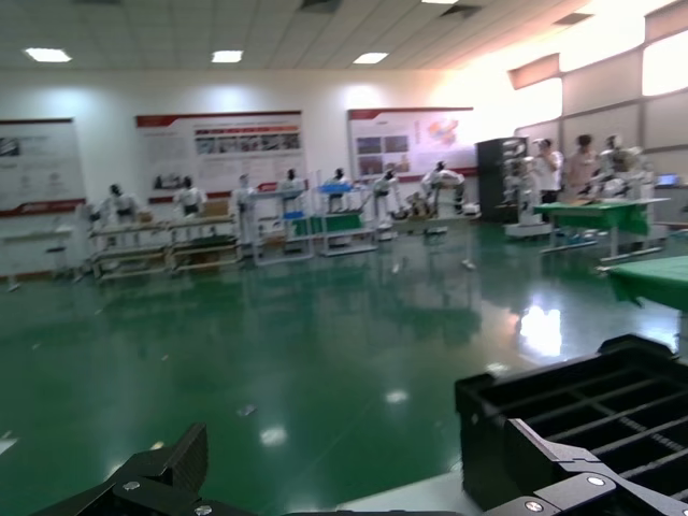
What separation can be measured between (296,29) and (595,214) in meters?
4.689

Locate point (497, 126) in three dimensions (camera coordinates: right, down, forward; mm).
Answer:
(3241, -2694, 8724)

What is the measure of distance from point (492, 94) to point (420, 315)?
679.8cm

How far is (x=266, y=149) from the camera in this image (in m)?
7.750

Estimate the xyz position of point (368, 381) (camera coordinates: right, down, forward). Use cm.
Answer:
(16.1, 74.7, 252.1)

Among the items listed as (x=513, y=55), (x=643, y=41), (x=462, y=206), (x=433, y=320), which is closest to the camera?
(x=433, y=320)

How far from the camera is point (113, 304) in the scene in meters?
4.770

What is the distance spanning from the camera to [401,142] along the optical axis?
8.375m

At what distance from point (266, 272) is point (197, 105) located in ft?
11.570

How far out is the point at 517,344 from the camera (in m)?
2.868

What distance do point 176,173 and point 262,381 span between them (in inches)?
227.18

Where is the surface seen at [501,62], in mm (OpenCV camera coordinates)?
(3201, -3856, 8358)

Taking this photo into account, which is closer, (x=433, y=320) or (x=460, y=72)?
(x=433, y=320)

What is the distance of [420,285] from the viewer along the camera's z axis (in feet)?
14.897

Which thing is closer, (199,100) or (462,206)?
(462,206)

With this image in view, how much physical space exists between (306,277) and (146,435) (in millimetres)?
3298

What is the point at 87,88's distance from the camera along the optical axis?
6760 mm

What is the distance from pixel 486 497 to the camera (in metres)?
0.524

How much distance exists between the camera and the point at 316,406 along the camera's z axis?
7.452 feet

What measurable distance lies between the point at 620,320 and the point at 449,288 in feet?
5.098

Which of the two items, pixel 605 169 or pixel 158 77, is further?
pixel 158 77

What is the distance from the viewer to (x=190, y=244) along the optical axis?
20.809ft

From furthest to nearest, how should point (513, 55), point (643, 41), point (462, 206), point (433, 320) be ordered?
point (513, 55)
point (643, 41)
point (462, 206)
point (433, 320)
